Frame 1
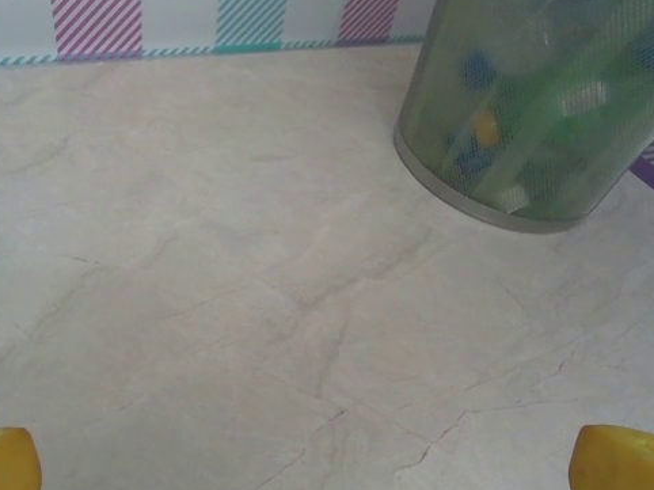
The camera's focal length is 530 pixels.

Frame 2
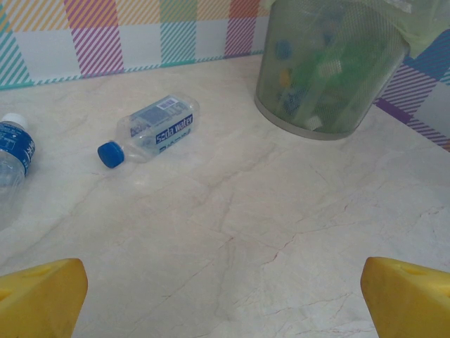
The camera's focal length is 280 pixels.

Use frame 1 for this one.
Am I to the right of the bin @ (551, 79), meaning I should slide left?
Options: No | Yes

No

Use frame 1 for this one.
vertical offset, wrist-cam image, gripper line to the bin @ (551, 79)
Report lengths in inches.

up 0.8 inches

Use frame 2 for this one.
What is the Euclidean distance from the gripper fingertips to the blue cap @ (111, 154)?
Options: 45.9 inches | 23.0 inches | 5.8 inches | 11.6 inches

11.6 inches

